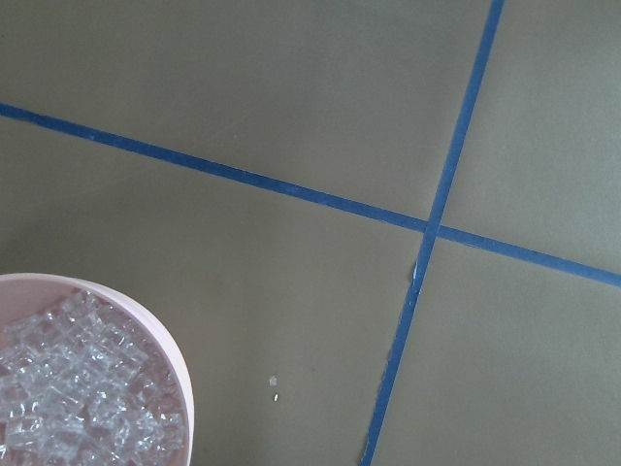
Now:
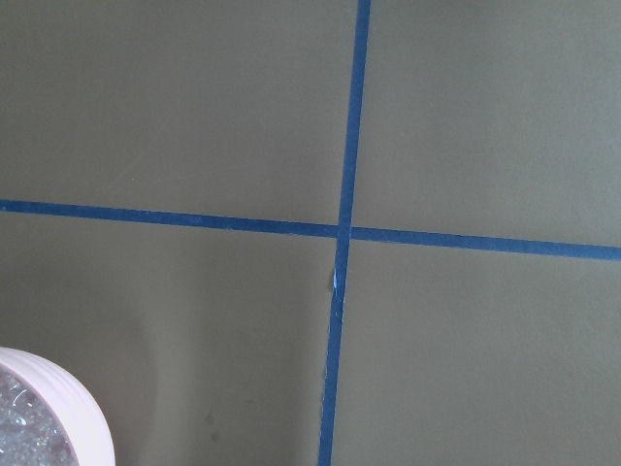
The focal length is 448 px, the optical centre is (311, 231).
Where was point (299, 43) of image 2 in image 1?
[425, 36]
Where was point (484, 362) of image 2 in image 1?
[532, 368]
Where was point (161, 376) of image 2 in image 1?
[232, 333]
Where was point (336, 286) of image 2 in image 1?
[414, 278]
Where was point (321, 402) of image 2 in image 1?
[380, 380]
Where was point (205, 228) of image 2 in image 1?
[299, 199]
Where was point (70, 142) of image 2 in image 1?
[174, 84]
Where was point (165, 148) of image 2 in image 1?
[273, 111]
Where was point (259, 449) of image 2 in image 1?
[315, 414]
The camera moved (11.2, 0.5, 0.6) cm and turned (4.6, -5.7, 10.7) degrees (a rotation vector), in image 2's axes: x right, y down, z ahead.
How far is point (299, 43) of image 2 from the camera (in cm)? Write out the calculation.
Same point in image 1: (425, 36)
Lens distortion: small
Without the rotation = (425, 36) rotated by (-4.6, 5.7, -10.7) degrees = (434, 51)
Shift in x = 434 - 299 = 135 px
Pixels from centre = 434 - 311 = 123 px
Depth = (focal length * move right - pixels from centre * move ahead) / shift = (448 * 11.2 - 123 * 0.6) / 135 = (5017.6 - 73.8) / 135 = 4943.8 / 135 = 36.6 cm
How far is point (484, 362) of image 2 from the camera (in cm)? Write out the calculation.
Same point in image 1: (532, 368)
Lens distortion: small
Without the rotation = (532, 368) rotated by (-4.6, 5.7, -10.7) degrees = (625, 366)
Shift in x = 625 - 484 = 141 px
Pixels from centre = 625 - 311 = 314 px
Depth = (focal length * move right - pixels from centre * move ahead) / shift = (448 * 11.2 - 314 * 0.6) / 141 = (5017.6 - 188.4) / 141 = 4829.2 / 141 = 34.2 cm
